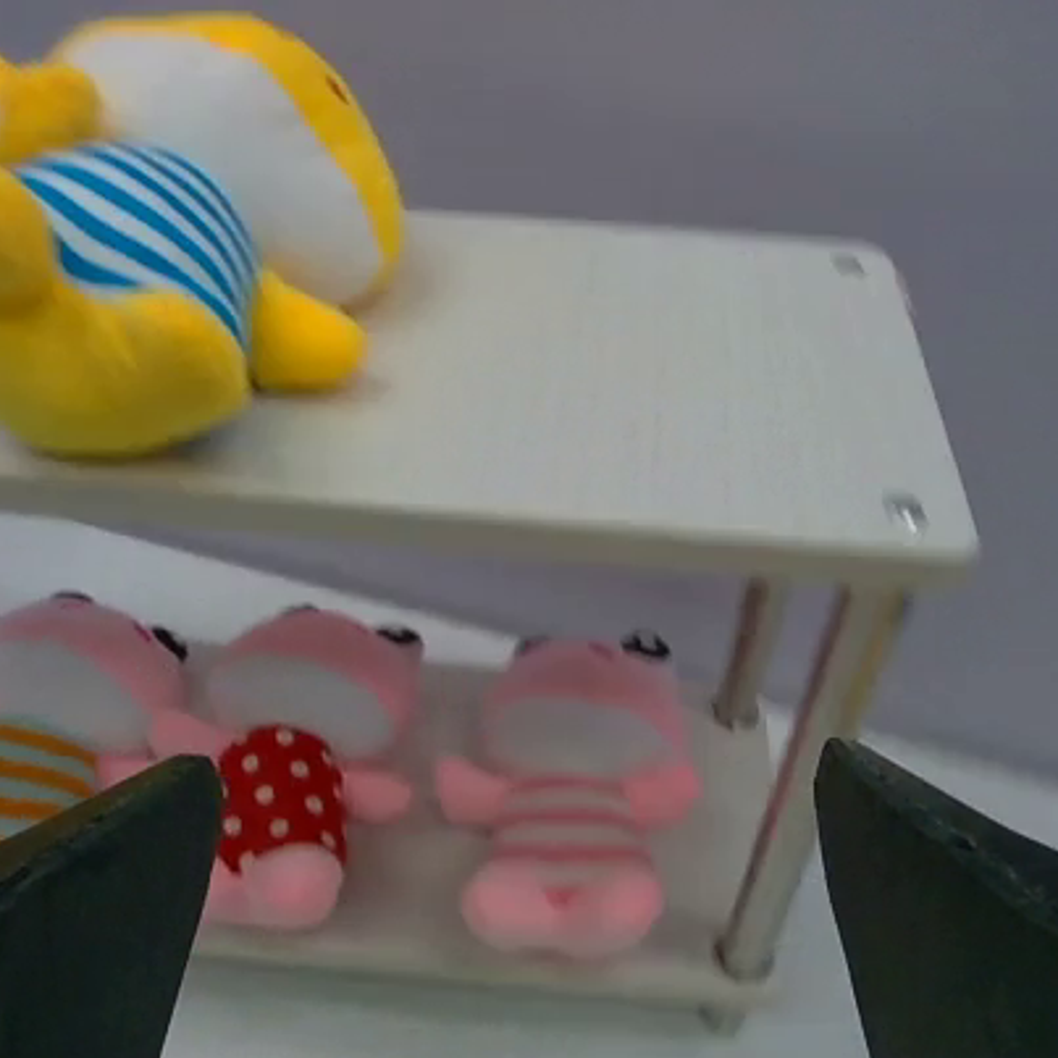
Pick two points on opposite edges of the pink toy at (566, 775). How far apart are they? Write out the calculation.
True size ~ 15.9 cm
Edge pixels: (538, 642), (605, 957)
Size in the image = sqrt((605 - 538)**2 + (957 - 642)**2) = 322 px
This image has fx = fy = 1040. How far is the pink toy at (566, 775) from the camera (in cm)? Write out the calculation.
Distance = focal length * true size / size in the image = 1040 * 15.9 / 322 = 51.4 cm
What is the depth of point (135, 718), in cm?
52.3
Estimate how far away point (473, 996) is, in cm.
55.5
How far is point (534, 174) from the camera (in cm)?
50.5
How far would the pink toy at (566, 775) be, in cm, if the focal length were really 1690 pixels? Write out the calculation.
Distance = focal length * true size / size in the image = 1690 * 15.9 / 322 = 83.5 cm
